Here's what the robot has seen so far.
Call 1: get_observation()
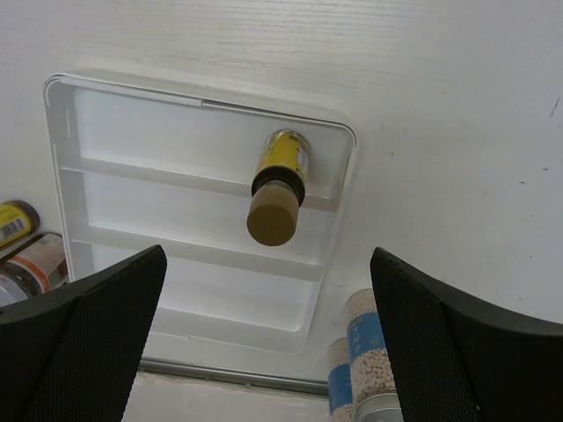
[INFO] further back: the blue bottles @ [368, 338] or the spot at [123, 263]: The blue bottles @ [368, 338]
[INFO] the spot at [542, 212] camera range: 336 millimetres
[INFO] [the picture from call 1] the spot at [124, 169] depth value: 346 millimetres
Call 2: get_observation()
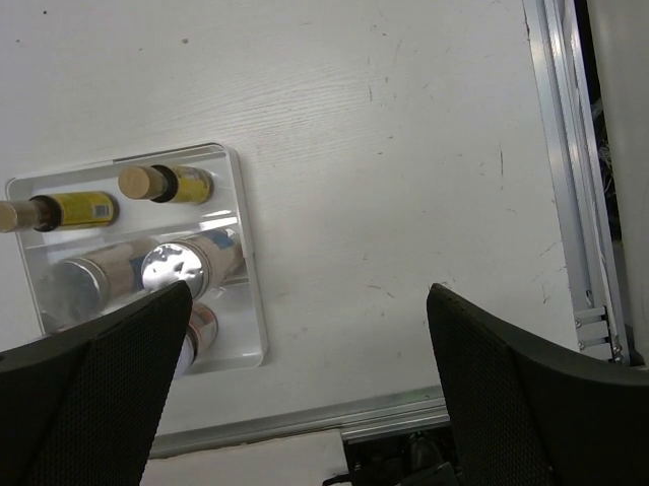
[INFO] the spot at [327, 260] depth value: 491 millimetres
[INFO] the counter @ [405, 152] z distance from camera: 472 millimetres
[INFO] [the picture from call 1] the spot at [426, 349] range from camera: 92 millimetres
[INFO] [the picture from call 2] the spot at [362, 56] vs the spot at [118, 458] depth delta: 364 millimetres
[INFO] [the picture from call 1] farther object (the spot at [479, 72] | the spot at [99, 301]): The spot at [479, 72]
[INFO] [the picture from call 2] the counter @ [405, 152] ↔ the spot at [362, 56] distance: 121 millimetres
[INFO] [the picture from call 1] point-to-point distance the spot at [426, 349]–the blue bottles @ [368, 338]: 250 millimetres
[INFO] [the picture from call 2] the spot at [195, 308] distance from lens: 483 millimetres
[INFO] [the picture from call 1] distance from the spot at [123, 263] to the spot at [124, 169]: 256 millimetres
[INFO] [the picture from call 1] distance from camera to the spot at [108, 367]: 102 millimetres
